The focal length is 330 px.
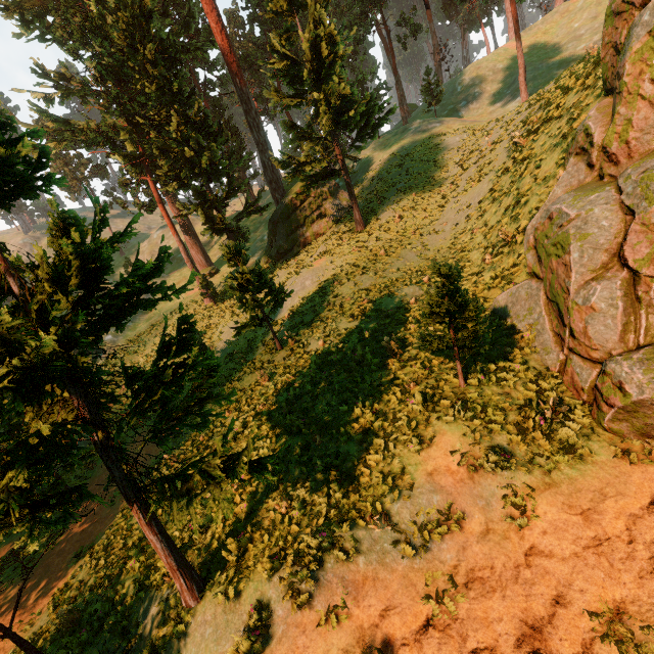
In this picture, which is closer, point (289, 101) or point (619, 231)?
point (619, 231)

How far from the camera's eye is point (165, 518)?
11.1 m

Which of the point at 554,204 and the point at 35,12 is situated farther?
the point at 35,12

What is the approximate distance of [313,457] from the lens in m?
9.69

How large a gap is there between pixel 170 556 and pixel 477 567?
6622mm

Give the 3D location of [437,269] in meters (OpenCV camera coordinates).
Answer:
(2.66, -1.39, 7.85)

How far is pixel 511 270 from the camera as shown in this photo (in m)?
12.3

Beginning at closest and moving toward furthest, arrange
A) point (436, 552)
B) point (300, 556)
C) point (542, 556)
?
point (542, 556)
point (436, 552)
point (300, 556)

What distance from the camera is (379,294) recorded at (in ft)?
54.1

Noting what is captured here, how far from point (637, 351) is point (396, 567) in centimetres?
670

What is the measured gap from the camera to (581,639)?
16.7ft

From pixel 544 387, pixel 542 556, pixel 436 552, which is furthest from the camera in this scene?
pixel 544 387

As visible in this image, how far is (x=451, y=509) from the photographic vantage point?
7188 millimetres

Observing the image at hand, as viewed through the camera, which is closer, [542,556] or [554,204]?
[542,556]

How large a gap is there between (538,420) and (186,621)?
9464 mm

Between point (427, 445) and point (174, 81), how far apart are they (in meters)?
30.0

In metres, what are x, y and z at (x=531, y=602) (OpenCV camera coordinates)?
(3.56, 4.78, 5.68)

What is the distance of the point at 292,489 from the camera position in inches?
363

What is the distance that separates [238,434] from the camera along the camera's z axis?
13219 mm

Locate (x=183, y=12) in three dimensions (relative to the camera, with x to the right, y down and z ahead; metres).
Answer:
(-19.85, -43.45, 45.22)

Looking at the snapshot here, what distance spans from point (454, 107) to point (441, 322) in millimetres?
49988

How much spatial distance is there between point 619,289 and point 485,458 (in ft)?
15.4

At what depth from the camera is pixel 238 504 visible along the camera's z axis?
32.5 feet
